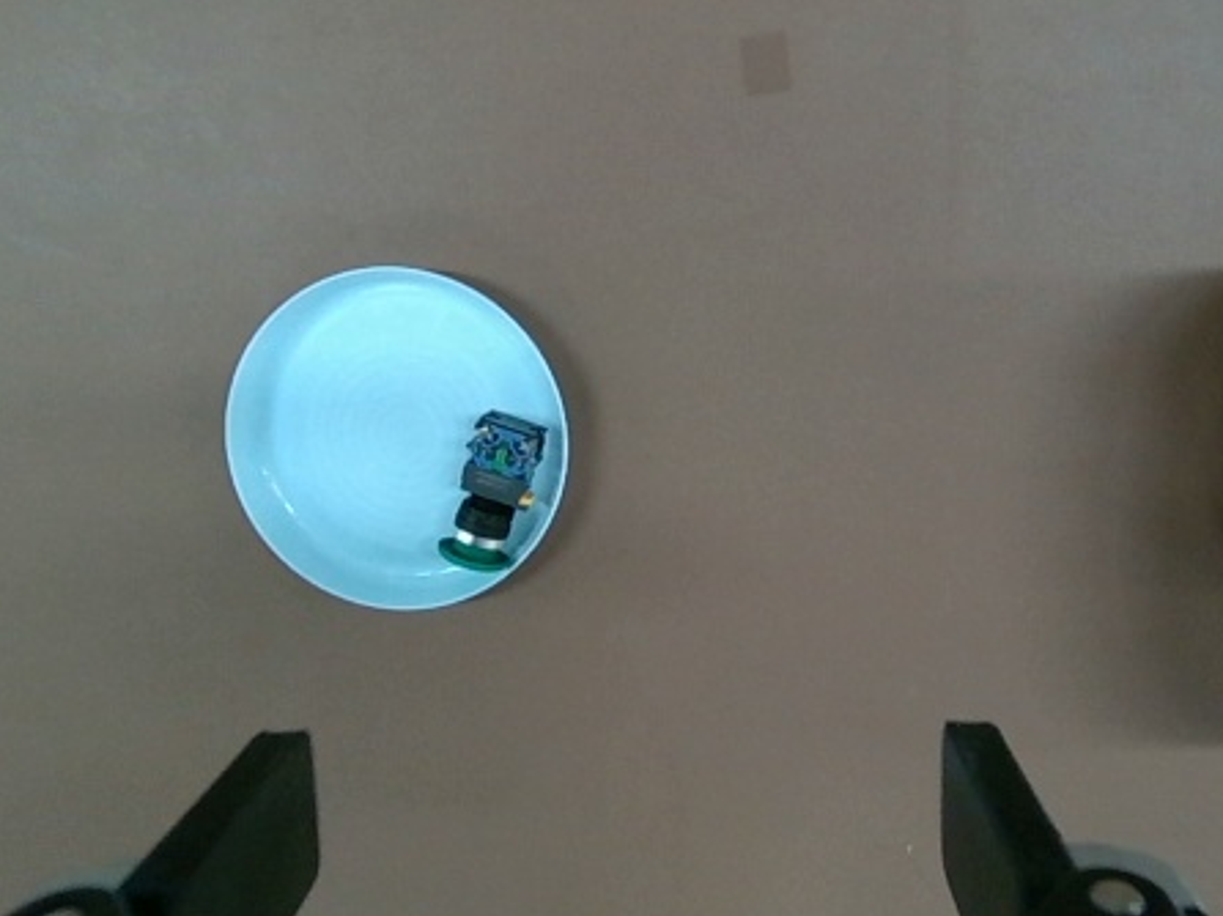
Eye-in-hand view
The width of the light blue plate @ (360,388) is 183 millimetres.
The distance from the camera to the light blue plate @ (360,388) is 571 millimetres.
